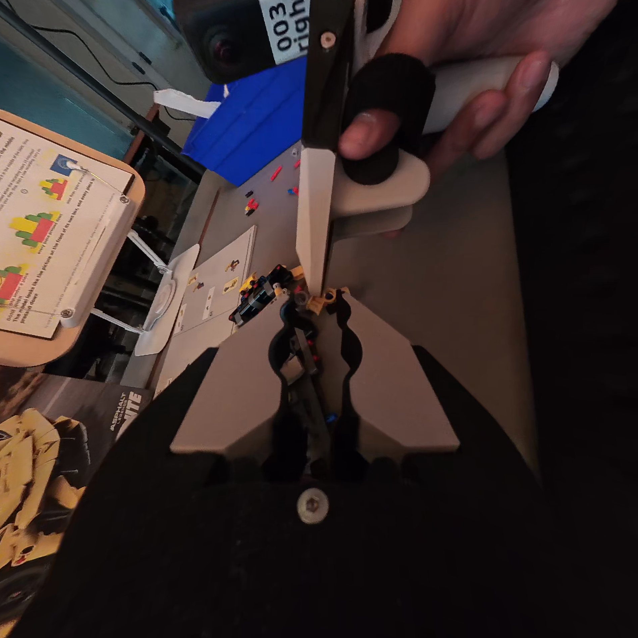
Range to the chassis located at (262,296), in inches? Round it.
11 in from the camera.
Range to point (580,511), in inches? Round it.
4 in from the camera.
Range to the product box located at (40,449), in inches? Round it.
12 in from the camera.
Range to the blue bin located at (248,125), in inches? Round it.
15 in from the camera.
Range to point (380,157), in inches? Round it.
5 in from the camera.
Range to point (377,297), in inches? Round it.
8 in from the camera.
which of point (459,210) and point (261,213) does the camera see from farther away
Looks like point (261,213).
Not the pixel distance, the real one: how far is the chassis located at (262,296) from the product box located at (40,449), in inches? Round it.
Just about 13 in.
